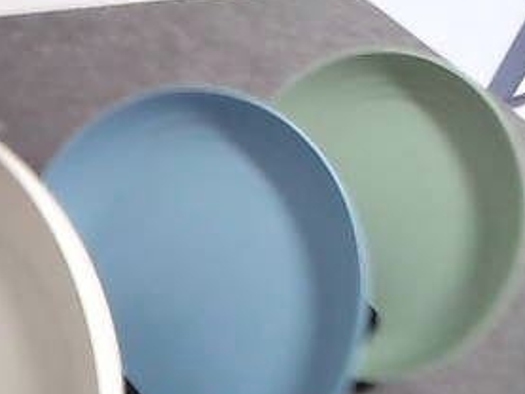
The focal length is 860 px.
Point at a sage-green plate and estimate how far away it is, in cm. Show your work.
Pixel: (419, 144)
Edges: (373, 51), (464, 346)
Size in pixels = √((464 − 373)² + (346 − 51)²) = 309 px
True size ≈ 19.2 cm
Distance = focal length × true size ÷ size in pixels = 860 × 19.2 ÷ 309 = 53.4 cm
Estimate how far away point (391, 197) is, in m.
0.546
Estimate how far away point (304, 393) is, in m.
0.406
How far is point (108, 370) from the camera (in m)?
0.289
